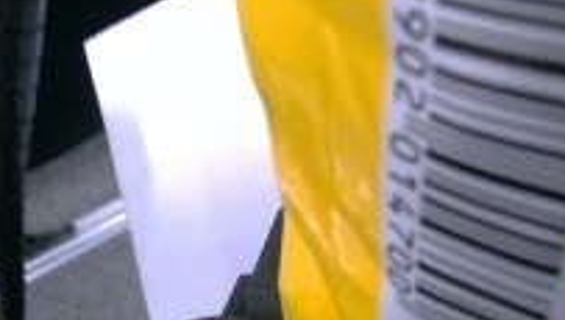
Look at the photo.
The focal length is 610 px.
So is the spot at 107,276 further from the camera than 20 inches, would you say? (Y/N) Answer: Y.
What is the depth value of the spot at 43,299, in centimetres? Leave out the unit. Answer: 127.9
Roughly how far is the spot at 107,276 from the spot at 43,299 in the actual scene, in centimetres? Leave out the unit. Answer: 14.3
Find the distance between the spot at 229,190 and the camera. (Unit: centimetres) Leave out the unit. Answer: 27.3
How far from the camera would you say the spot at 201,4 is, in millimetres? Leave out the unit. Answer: 380
